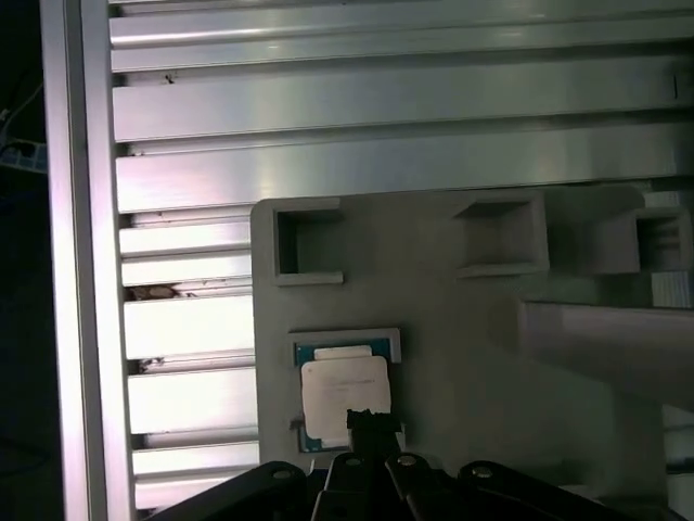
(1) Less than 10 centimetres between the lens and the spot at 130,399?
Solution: nope
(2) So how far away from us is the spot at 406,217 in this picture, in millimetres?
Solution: 231 millimetres
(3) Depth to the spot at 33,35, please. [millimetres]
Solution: 1065 millimetres
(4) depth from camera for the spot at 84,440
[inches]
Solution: 8.9 inches
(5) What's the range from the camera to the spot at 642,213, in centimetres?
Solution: 19.6 centimetres
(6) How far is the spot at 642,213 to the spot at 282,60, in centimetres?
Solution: 20.0 centimetres
